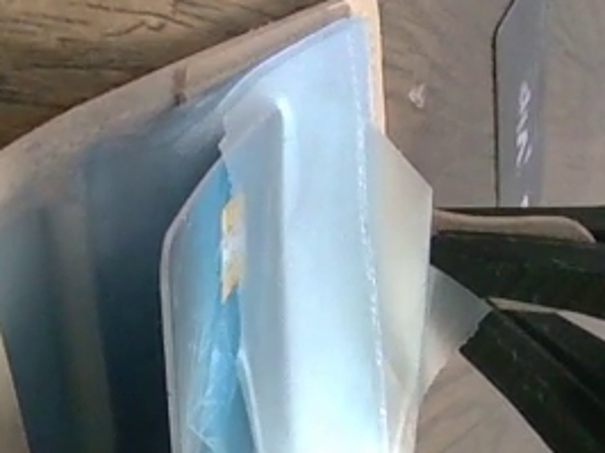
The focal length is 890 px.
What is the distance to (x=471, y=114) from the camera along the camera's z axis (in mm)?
231

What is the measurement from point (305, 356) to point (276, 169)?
29 millimetres

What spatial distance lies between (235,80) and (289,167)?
17 millimetres

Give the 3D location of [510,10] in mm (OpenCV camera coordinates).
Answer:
(55, -57, 248)

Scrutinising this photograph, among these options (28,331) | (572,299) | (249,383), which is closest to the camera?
(28,331)

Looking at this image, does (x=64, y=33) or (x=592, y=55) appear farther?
(x=592, y=55)

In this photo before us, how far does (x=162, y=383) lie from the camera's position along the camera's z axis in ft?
0.313

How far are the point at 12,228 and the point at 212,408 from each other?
0.039 m

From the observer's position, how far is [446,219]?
181 millimetres

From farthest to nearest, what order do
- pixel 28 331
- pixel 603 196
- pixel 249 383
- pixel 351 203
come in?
pixel 603 196, pixel 351 203, pixel 249 383, pixel 28 331

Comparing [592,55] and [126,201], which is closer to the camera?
[126,201]

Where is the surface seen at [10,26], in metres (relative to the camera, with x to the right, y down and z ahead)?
(-0.027, -0.019, 0.082)

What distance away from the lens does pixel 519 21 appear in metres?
0.258

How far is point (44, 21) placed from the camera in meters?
0.086

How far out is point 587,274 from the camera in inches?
6.49

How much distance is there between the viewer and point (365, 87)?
0.488 ft

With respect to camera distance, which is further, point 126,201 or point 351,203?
point 351,203

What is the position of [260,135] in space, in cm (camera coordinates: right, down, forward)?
(-0.6, -1.2, 11.7)

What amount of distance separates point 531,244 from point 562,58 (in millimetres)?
174

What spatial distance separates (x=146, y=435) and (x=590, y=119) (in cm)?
33.9

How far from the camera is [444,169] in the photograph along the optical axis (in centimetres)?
21.5

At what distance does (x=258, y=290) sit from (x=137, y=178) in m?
0.030

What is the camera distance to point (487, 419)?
0.303 metres
